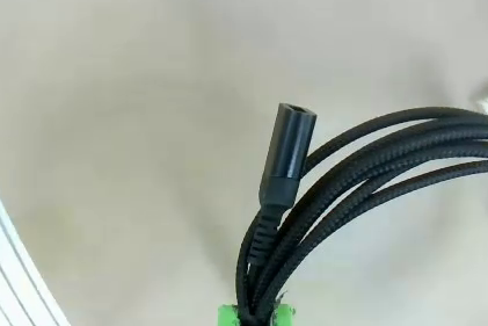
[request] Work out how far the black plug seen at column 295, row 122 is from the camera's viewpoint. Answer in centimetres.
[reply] It's about 11.8 centimetres away.
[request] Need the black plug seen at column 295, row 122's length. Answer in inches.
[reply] 2.0 inches.
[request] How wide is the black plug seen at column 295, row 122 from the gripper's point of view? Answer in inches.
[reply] Roughly 0.4 inches.
